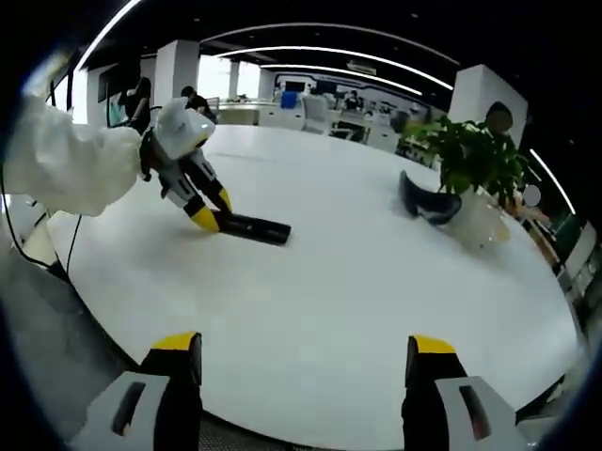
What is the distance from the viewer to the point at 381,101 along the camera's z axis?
4.065 metres

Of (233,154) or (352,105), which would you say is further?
(352,105)

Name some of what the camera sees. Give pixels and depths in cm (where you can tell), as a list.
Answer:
- table [356,300]: 23.2 cm
- white sleeve [66,170]

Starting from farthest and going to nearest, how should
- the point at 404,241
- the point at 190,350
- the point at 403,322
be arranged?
the point at 404,241 → the point at 403,322 → the point at 190,350

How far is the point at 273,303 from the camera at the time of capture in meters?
0.216

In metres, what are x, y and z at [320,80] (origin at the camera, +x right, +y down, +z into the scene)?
(0.494, -4.437, 4.101)

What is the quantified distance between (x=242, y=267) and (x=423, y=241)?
339mm

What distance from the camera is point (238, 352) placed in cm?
16.6

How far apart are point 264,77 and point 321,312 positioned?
20.960 feet

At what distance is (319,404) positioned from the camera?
0.444ft

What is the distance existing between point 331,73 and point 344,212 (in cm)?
576.6

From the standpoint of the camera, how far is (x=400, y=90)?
12.117 feet

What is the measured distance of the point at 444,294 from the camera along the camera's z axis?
0.815 feet

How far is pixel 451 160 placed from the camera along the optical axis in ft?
1.146

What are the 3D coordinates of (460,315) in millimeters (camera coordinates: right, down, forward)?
(245, 115, 218)

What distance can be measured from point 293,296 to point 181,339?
156mm

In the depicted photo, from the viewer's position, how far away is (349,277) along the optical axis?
0.258 m
